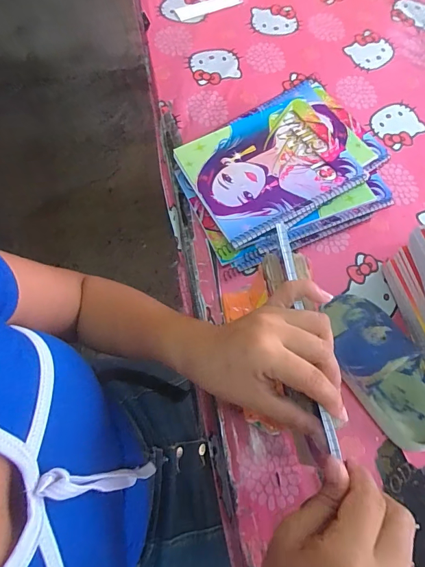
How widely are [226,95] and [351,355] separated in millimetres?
426

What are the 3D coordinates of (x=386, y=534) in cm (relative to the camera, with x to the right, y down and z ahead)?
(9.5, 13.7, 21.0)

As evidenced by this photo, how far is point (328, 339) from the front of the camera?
10.86 inches

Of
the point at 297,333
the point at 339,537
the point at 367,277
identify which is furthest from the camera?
the point at 367,277

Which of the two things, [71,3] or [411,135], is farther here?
[71,3]

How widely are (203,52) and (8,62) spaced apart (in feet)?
4.785

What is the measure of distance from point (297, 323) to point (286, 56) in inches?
20.79

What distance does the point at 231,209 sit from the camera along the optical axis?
45.4cm

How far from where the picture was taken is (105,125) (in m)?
1.692

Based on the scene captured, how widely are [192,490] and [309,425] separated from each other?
36.8 cm

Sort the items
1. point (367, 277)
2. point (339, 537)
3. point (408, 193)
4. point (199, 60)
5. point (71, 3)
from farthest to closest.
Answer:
point (71, 3) > point (199, 60) > point (408, 193) > point (367, 277) > point (339, 537)

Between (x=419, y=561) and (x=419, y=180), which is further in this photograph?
(x=419, y=180)

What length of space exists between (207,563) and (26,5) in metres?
1.907

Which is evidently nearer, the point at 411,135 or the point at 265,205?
the point at 265,205

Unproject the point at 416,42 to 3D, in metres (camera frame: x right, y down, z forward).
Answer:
(0.341, -0.403, 0.642)

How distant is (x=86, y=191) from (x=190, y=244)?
1223mm

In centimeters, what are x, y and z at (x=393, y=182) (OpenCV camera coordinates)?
(25.2, -14.0, 53.3)

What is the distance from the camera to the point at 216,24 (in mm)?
643

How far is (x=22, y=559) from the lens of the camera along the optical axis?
0.204 m

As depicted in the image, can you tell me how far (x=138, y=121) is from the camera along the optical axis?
1.679 metres

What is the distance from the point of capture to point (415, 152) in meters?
0.556

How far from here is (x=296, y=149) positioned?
490mm

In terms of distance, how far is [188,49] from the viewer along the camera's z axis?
0.613 metres
